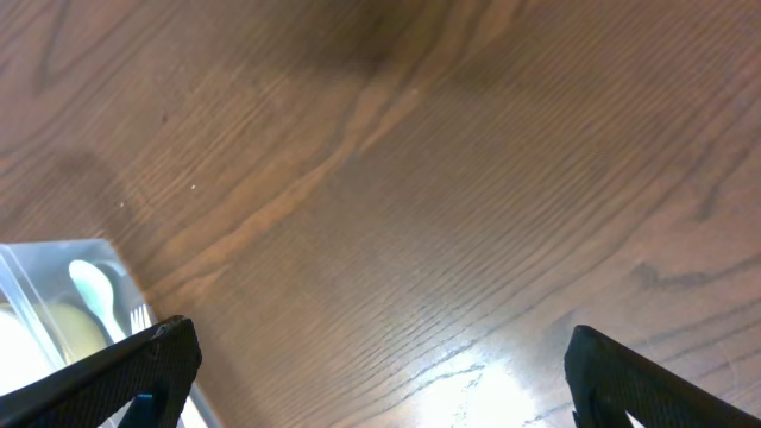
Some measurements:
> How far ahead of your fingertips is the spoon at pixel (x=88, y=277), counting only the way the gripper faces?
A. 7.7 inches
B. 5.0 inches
A
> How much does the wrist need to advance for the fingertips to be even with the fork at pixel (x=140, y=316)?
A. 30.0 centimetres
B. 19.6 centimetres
B
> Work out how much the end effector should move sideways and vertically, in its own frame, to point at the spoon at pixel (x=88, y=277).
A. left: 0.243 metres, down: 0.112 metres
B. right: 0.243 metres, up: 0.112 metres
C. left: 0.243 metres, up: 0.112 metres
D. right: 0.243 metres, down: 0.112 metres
A
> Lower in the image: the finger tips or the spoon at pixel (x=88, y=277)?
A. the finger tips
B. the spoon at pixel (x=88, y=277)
A
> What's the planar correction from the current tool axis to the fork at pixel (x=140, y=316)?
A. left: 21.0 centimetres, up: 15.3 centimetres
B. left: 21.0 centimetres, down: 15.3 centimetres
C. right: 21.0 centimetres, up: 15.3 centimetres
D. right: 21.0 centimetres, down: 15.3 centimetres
B
